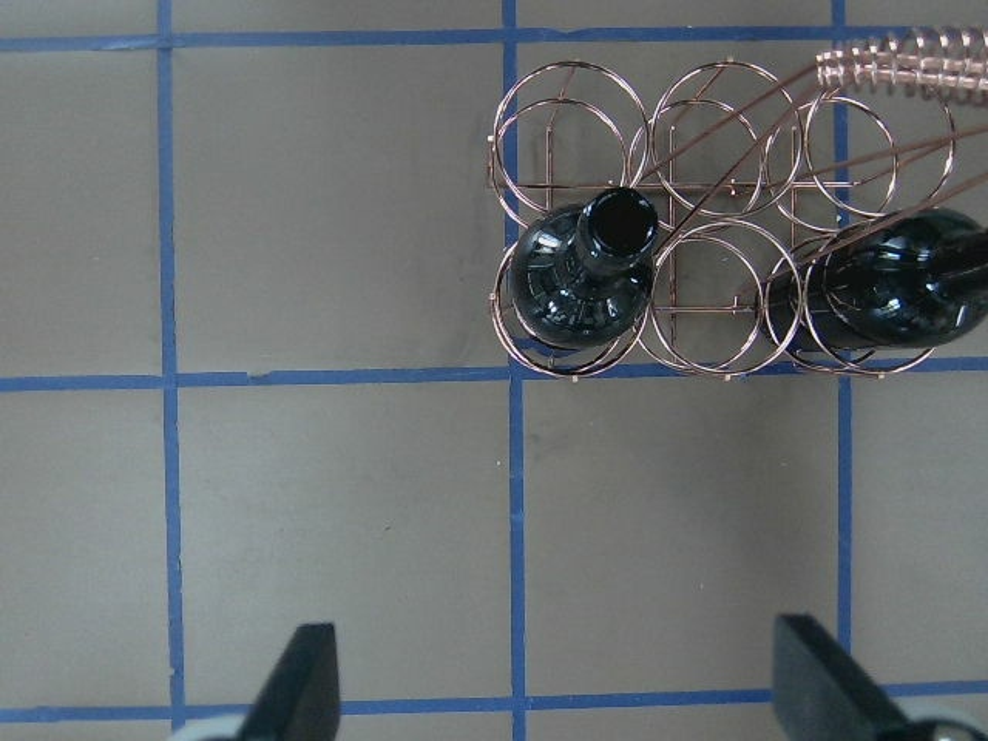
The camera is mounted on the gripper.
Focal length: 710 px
Would the bottle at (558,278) be too far away for the gripper fingertips to reach if they can move at most 30 centimeters in a straight line?
[A] No [B] Yes
A

From the coiled handle, which vertical direction in the image leads to the bottle? Choose up or down.
[A] up [B] down
B

is the robot's gripper to the right of the coiled handle?
[A] No [B] Yes
A

Along the camera's depth axis, is the bottle farther or closer than the coiled handle?
[A] farther [B] closer
A

